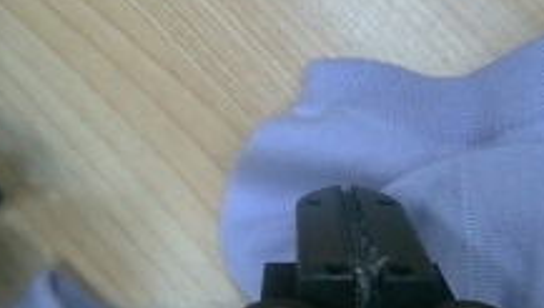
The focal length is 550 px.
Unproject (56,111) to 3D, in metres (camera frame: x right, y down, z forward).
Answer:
(-0.058, -0.011, 0.151)

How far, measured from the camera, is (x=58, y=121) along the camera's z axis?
0.493 feet

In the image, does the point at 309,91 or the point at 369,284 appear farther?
the point at 309,91

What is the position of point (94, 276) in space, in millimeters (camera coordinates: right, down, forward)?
(-45, 31, 138)

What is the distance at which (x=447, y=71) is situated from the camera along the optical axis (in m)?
0.136

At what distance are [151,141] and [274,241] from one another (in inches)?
1.73

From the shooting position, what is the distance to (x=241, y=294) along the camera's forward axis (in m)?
0.130

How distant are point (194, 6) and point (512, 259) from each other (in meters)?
0.103

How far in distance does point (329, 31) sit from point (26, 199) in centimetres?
9.1

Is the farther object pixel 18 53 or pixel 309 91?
pixel 18 53

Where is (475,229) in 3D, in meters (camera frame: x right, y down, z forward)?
(0.038, 0.014, 0.100)

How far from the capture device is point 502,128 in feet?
0.402

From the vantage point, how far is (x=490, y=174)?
10.4 cm

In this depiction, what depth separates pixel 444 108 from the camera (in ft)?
0.398

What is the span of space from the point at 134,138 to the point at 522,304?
101 millimetres

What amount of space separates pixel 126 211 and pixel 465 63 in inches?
3.65

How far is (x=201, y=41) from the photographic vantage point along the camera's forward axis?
14.9 centimetres

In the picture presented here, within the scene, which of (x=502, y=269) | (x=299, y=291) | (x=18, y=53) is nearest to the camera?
(x=299, y=291)

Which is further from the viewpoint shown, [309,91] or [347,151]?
[309,91]

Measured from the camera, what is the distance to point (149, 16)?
15.3cm

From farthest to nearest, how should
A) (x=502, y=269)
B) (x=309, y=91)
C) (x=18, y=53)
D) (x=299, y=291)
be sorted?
(x=18, y=53) > (x=309, y=91) > (x=502, y=269) > (x=299, y=291)

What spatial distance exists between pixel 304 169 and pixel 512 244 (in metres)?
0.043

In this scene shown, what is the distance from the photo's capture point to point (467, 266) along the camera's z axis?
0.331 feet
